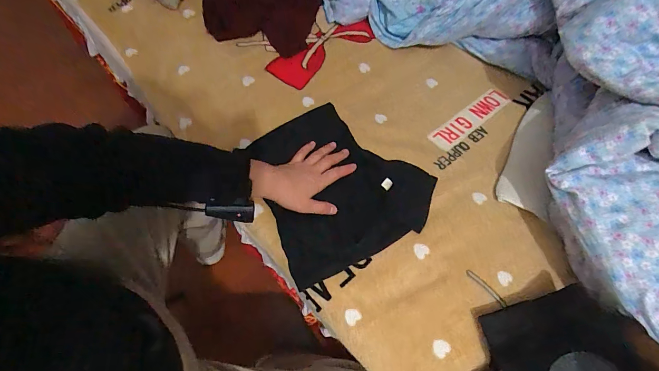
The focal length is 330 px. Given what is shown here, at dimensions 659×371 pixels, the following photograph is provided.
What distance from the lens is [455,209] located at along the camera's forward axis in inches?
21.59

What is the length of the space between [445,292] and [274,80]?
48.2 cm

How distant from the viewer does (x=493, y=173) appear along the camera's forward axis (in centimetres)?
58.0

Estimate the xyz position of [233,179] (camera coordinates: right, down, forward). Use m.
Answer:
(-0.136, -0.008, 0.465)

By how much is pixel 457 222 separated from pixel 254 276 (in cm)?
62.8

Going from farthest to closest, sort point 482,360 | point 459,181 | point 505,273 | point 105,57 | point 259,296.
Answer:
point 259,296, point 105,57, point 459,181, point 505,273, point 482,360

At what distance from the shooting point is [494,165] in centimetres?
58.5

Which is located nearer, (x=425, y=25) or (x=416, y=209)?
(x=416, y=209)

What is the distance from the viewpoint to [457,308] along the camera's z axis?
47.6 centimetres

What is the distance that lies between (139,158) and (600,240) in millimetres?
583

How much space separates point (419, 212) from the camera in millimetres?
523

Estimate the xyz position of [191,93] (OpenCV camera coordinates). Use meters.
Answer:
(-0.293, -0.196, 0.691)

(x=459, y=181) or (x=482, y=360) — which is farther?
(x=459, y=181)

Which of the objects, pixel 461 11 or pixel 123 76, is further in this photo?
pixel 123 76

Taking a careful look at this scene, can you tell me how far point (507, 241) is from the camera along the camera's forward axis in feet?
1.720

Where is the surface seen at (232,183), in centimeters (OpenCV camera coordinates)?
(-13.8, -0.3, 46.5)

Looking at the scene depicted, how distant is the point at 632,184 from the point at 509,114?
0.810ft

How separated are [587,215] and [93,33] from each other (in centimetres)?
102.6

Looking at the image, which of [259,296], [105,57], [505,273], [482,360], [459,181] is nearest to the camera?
[482,360]

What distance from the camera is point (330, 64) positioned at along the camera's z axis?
0.701 meters

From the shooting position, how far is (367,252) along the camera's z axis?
51.2cm

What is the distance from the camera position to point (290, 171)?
1.662 feet

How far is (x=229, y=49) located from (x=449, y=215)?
49.7 centimetres
